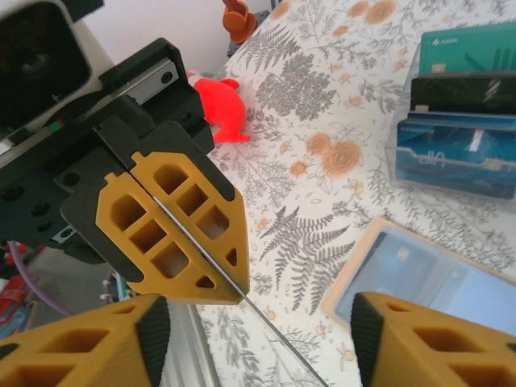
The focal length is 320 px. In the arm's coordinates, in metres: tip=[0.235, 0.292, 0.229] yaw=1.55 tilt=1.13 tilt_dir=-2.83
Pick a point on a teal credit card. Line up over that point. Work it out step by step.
Teal credit card: pixel (479, 47)
Where the gripper would land: (422, 359)
Error right in the picture: about 0.112 m
Error up in the picture: about 0.207 m
Picture right, in the arm's axes = (cos(yaw), sin(yaw)) = (cos(1.55), sin(1.55)) = (0.021, 1.000)
Picture up, in the arm's axes = (-sin(yaw), cos(yaw)) = (-1.000, 0.021)
Move = error right * picture right + error up * picture up = 0.112 * (0.021, 1.000) + 0.207 * (-1.000, 0.021) = (-0.205, 0.116) m
Target = tip + move = (0.235, 0.292) + (-0.205, 0.116) = (0.030, 0.408) m
Distance to move = sqrt((-0.205)^2 + 0.116^2) = 0.236 m
Lined up before moving (within 0.02 m)? 0.236 >= 0.02, so no
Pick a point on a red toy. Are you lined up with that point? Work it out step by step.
Red toy: pixel (222, 104)
Where the gripper would land: (422, 359)
Error right in the picture: about -0.176 m
Error up in the picture: about 0.344 m
Picture right, in the arm's axes = (cos(yaw), sin(yaw)) = (cos(1.55), sin(1.55)) = (0.021, 1.000)
Picture up, in the arm's axes = (-sin(yaw), cos(yaw)) = (-1.000, 0.021)
Move = error right * picture right + error up * picture up = -0.176 * (0.021, 1.000) + 0.344 * (-1.000, 0.021) = (-0.348, -0.169) m
Target = tip + move = (0.235, 0.292) + (-0.348, -0.169) = (-0.113, 0.123) m
Distance to move = sqrt((-0.348)^2 + (-0.169)^2) = 0.387 m
Lined up (within 0.02 m)? 0.387 >= 0.02, so no
